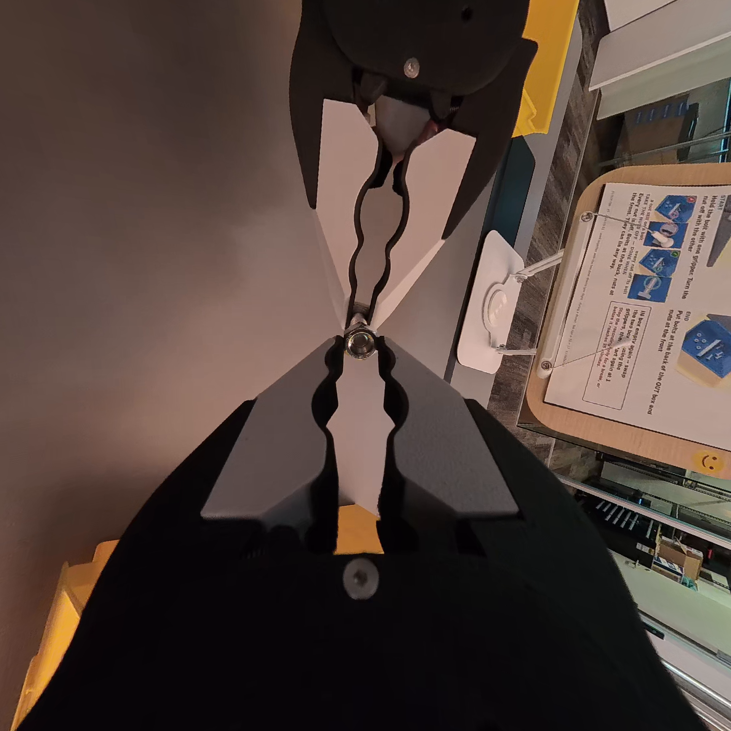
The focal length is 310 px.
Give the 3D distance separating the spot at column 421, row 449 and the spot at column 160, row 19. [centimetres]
Looks like 30.5 centimetres.
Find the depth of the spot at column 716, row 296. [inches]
Somewhere near 13.2 inches.
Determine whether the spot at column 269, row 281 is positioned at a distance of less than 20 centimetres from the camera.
No.
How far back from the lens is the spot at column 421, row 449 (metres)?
0.077 metres from the camera.
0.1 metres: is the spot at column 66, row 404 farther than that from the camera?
Yes.
